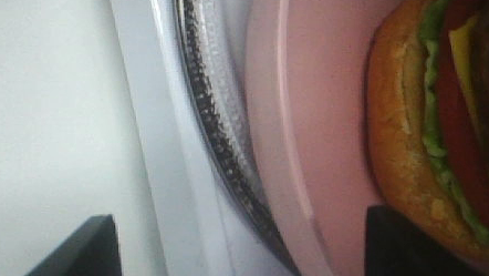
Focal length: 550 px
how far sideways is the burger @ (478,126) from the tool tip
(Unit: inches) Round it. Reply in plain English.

Laterally, the burger @ (478,126) lies away from the gripper tips by 3 inches to the right.

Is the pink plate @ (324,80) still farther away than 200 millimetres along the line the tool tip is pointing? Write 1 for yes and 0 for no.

0

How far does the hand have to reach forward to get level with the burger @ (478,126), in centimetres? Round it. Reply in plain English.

Along the tool axis, the burger @ (478,126) sits beyond the tool tip by 6 centimetres.

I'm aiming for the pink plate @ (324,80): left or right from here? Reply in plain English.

To line up with the pink plate @ (324,80), the gripper must shift right.

